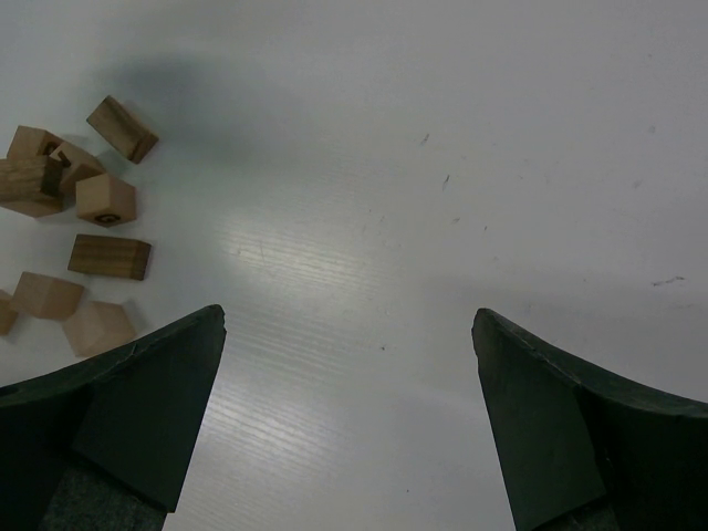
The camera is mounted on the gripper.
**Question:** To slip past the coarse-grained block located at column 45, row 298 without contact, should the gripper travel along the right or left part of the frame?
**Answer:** right

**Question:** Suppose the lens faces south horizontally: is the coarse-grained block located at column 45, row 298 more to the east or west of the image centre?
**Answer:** east

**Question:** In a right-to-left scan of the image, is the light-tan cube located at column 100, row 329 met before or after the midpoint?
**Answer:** after

